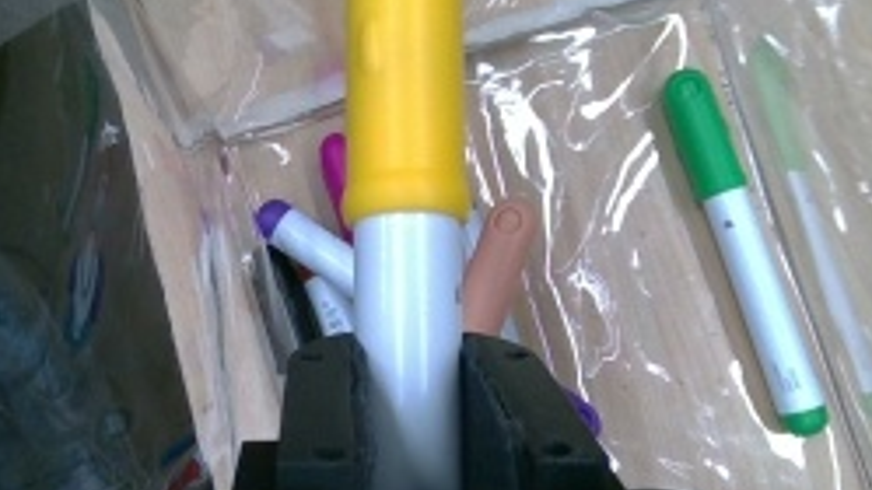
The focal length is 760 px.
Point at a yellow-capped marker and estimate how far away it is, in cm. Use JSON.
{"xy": [400, 187], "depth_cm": 10.4}
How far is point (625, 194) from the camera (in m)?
0.278
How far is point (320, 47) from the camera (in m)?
0.288
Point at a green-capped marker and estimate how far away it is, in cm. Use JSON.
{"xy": [737, 246], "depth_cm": 26.3}
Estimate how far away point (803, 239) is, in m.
0.275
